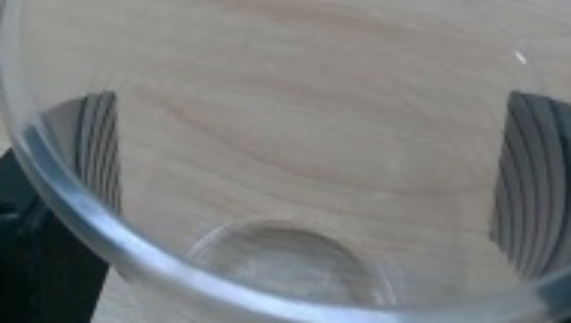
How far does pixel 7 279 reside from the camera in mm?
69

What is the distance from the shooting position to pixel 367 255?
14.7 centimetres

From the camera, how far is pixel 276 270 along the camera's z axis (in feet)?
0.48

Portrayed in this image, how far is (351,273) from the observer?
14.5cm

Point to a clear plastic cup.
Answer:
[348,258]
